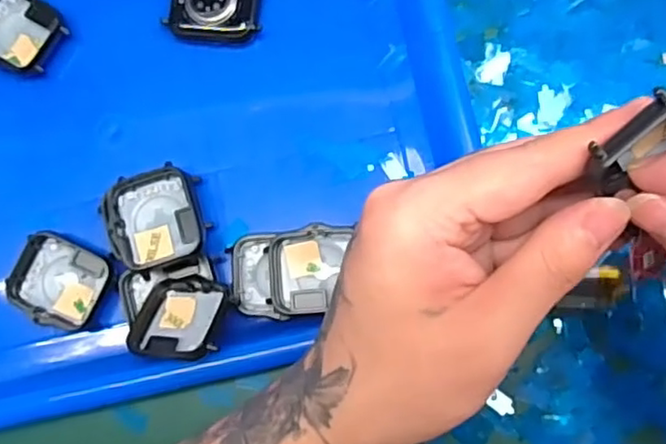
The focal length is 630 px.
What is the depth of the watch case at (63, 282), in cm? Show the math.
Opposite edges: (15, 262), (99, 302)
Actual size ~ 4.3 cm
Size in pixels = sqrt((99 - 15)**2 + (302 - 262)**2) = 93 px
Depth = focal length * actual size / size in pixels = 630 * 4.3 / 93 = 29.1 cm
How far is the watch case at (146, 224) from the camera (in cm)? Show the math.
Opposite edges: (139, 174), (168, 268)
Actual size ~ 4.5 cm
Size in pixels = sqrt((168 - 139)**2 + (268 - 174)**2) = 98 px
Depth = focal length * actual size / size in pixels = 630 * 4.5 / 98 = 28.9 cm
